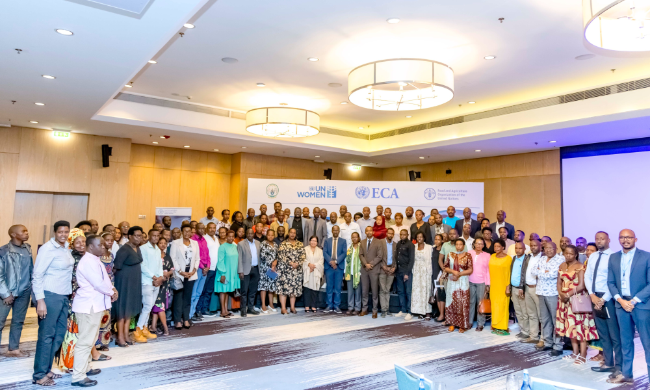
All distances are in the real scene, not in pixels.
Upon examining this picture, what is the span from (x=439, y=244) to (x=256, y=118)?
4.41m

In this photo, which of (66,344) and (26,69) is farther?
(26,69)

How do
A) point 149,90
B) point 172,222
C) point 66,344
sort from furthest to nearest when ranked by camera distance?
point 172,222 → point 149,90 → point 66,344

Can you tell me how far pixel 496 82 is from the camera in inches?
327

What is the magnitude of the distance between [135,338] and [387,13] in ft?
18.5

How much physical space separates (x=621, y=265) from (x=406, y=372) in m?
3.84

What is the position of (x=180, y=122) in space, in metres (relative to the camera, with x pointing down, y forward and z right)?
(-1.70, 9.85, -3.39)

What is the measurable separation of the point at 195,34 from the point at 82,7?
225cm

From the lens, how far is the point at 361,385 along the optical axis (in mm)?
4594

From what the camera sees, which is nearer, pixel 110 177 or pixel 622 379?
pixel 622 379

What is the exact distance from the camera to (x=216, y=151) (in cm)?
1249

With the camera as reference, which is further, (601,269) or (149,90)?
(149,90)

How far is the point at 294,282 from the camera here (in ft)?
26.7

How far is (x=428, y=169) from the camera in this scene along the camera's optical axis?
552 inches

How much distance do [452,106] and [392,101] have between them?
345cm

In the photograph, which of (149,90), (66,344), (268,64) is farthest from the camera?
(149,90)

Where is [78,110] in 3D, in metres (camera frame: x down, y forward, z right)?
(-1.58, 7.81, -4.58)

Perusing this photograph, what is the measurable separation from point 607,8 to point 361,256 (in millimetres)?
5576

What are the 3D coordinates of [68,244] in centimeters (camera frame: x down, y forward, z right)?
(60, 516, -315)

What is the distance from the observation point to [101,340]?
534 cm

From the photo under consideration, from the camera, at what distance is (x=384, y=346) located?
605cm

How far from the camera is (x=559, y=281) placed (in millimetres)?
5781

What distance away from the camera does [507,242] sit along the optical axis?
8.13 meters
